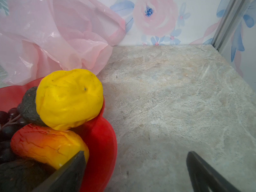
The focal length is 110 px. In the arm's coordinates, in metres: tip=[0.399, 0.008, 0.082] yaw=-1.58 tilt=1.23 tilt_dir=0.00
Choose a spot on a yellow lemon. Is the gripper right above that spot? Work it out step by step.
Yellow lemon: pixel (68, 98)
Where the gripper would land: (136, 174)
Error right in the image ≈ -0.066 m
Error up in the image ≈ 0.046 m
Image right, in the arm's axes = (cos(yaw), sin(yaw)) = (cos(-1.58), sin(-1.58)) = (-0.009, -1.000)
Image up, in the arm's axes = (-sin(yaw), cos(yaw)) = (1.000, -0.009)
Move = error right × image right + error up × image up = -0.066 × (-0.009, -1.000) + 0.046 × (1.000, -0.009) = (0.047, 0.066) m
New position = tip + move = (0.399, 0.008) + (0.047, 0.066) = (0.446, 0.074) m
Length of the move = √(0.047² + 0.066²) = 0.081 m
Lined up (within 0.02 m)? 0.081 ≥ 0.02, so no
